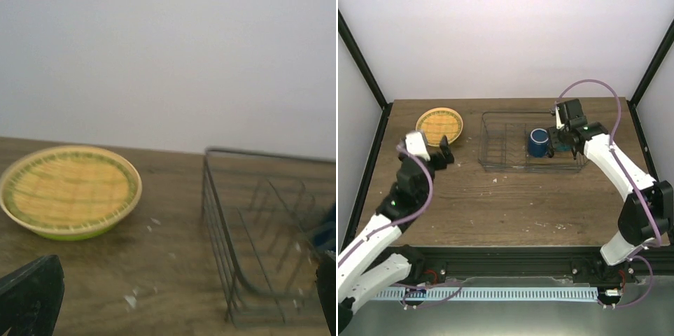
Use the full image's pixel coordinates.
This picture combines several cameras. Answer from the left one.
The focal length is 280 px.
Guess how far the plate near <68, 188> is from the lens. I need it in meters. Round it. That's 0.44 meters.
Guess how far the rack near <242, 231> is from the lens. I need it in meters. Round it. That's 0.44 meters.
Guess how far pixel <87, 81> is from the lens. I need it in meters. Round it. That's 0.55 meters.
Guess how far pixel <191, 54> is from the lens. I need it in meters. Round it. That's 0.53 meters.
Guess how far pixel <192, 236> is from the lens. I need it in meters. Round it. That's 0.42 meters.
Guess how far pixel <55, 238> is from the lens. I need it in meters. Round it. That's 0.37 meters.
